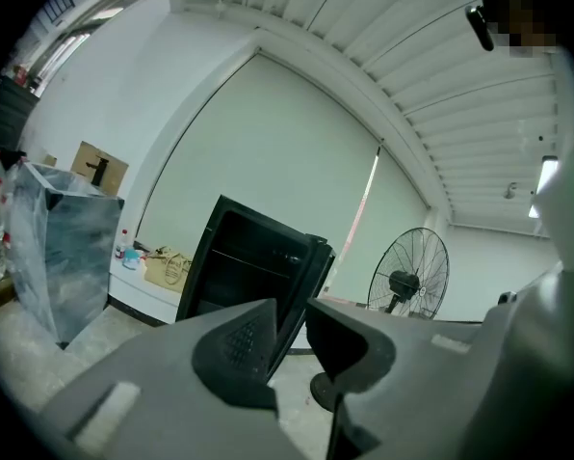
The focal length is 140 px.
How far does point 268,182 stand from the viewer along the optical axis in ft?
3.365

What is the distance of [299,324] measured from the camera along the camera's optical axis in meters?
0.458

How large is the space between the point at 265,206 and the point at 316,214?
0.426 m

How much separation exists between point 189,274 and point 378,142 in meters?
2.035

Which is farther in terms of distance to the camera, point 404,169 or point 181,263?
point 404,169

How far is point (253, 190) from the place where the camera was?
1000 mm

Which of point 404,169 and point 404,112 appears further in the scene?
point 404,169

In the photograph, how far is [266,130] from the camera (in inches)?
38.43

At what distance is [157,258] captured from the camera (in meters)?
0.740

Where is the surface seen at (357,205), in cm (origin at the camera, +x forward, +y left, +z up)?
(132.6, -69.3, 23.4)

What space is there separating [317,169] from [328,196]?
0.819ft

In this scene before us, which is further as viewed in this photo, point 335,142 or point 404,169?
point 404,169

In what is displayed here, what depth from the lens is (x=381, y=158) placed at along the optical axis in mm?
1404

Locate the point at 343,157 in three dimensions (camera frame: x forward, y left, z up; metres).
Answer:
(1.217, -0.525, 0.674)

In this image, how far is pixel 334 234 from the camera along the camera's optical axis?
1268 millimetres

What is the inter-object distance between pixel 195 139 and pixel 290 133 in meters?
0.725

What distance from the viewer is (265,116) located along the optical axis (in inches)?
37.79

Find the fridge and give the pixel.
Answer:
[238,259]
